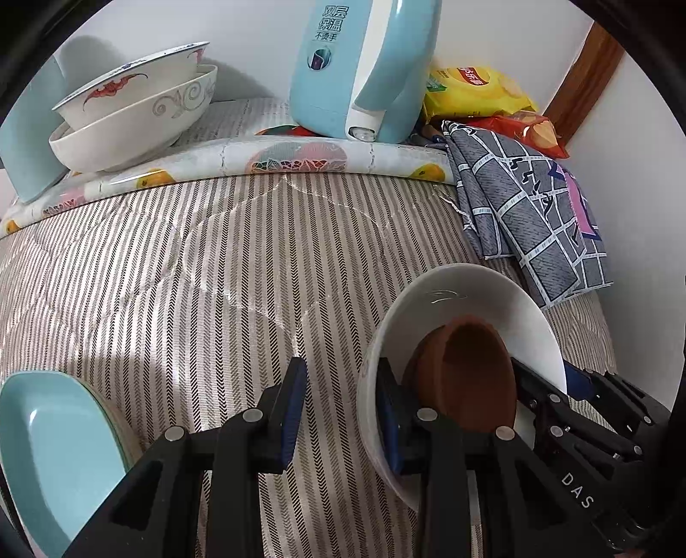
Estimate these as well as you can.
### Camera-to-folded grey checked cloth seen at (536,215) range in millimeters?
159 millimeters, roughly.

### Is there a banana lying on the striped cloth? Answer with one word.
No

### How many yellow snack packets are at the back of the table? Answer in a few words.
One yellow packet

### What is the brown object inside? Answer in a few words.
A white bowl

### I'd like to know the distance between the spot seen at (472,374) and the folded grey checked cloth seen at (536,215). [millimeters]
Somewhere around 144 millimeters.

